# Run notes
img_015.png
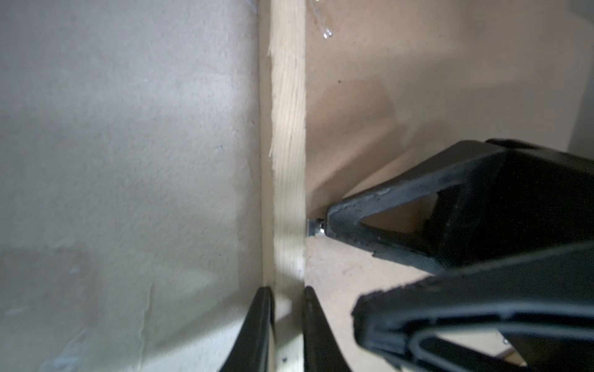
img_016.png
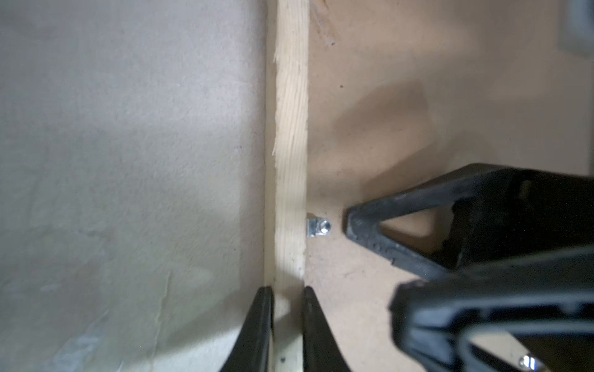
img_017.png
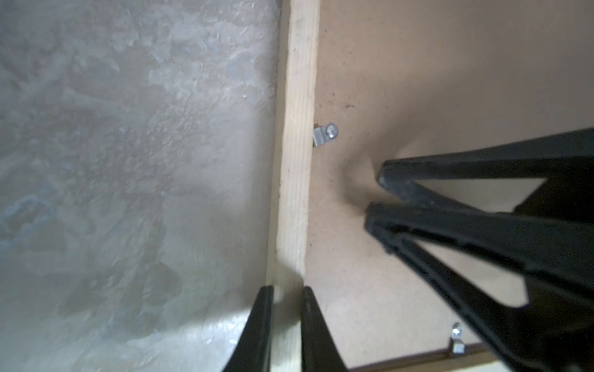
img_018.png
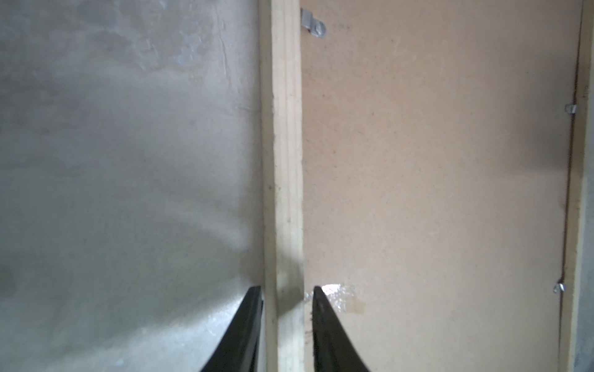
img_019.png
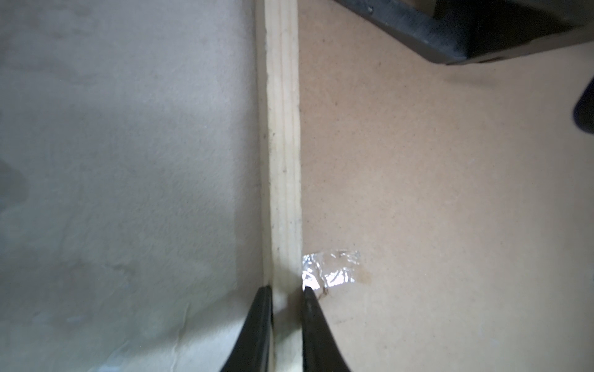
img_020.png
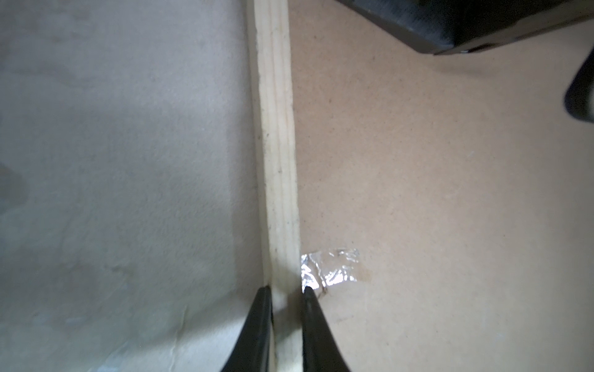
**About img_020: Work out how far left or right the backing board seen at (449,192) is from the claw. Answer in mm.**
right 112

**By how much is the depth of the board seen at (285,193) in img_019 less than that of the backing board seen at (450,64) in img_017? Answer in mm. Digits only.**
38

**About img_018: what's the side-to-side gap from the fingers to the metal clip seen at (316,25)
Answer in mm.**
right 19

